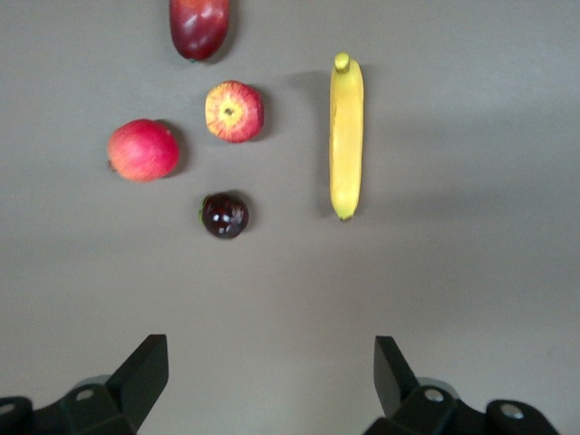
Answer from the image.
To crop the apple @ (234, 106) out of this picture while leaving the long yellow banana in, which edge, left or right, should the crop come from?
Left
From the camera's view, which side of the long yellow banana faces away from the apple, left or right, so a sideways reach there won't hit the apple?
Right
